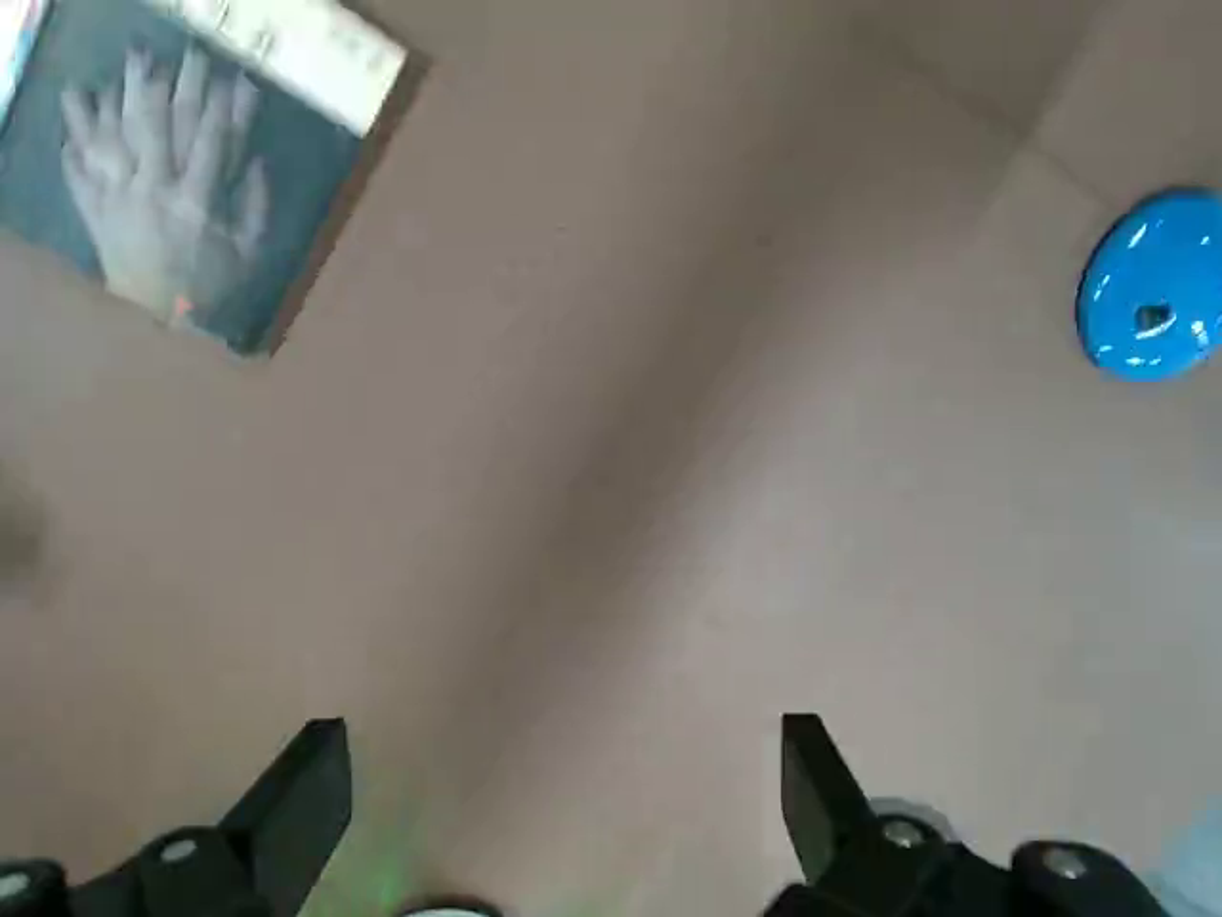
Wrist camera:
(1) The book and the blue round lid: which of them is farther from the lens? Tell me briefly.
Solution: The farther one is the blue round lid.
